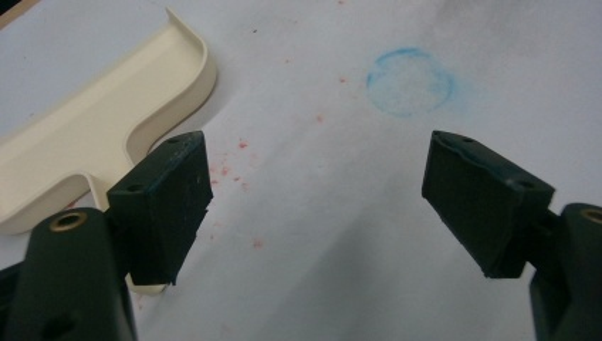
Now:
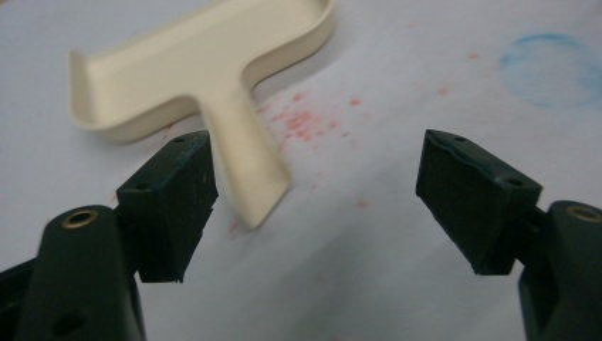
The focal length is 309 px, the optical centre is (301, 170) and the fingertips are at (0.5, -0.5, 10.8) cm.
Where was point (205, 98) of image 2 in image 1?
[92, 176]
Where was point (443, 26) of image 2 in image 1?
[313, 56]
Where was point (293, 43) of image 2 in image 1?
[177, 100]
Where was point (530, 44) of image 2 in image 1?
[387, 61]
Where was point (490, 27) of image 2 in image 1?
[353, 51]
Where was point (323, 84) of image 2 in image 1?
[212, 133]
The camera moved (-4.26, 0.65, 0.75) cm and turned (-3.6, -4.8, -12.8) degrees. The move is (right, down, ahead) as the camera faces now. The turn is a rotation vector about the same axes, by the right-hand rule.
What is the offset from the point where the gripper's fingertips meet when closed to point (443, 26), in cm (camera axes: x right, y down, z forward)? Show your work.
In image 1: (313, 56)
Lens distortion: small
Corrected for the turn = (313, 56) rotated by (3.6, 4.8, 12.8) degrees = (368, 41)
Shift in x = 368 - 443 = -75 px
Pixels from centre = 368 - 301 = 67 px
Depth = (focal length × move right - pixels from centre × move ahead) / shift = (309 × (-4.26) - 67 × 0.75) / (-75) = (-1316.34 - 50.25) / (-75) = -1366.59 / (-75) = 18.2 cm
Right of the camera = (x - centre x) × depth / focal length = (443 - 301) × 18.2 / 309 = 8.4 cm
Down from the camera = (y - centre y) × depth / focal length = (26 - 170) × 18.2 / 309 = -8.5 cm
Offset = (right, down, depth) - fingertips = (8.4, -8.5, 18.2) - (0.5, -0.5, 10.8) = (7.9, -8.0, 7.4) cm
Would closing now pinch that exact spot? no
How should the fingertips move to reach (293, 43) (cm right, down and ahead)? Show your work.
In image 1: (177, 100)
Lens distortion: small
Corrected for the turn = (177, 100) rotated by (3.6, 4.8, 12.8) degrees = (224, 59)
Shift in x = 224 - 293 = -69 px
Pixels from centre = 224 - 301 = -77 px
Depth = (focal length × move right - pixels from centre × move ahead) / shift = (309 × (-4.26) - (-77) × 0.75) / (-69) = (-1316.34 - (-57.75)) / (-69) = -1258.59 / (-69) = 18.2 cm
Right of the camera = (x - centre x) × depth / focal length = (293 - 301) × 18.2 / 309 = -0.5 cm
Down from the camera = (y - centre y) × depth / focal length = (43 - 170) × 18.2 / 309 = -7.5 cm
Offset = (right, down, depth) - fingertips = (-0.5, -7.5, 18.2) - (0.5, -0.5, 10.8) = (-1.0, -7.0, 7.4) cm
Would closing now pinch that exact spot? no
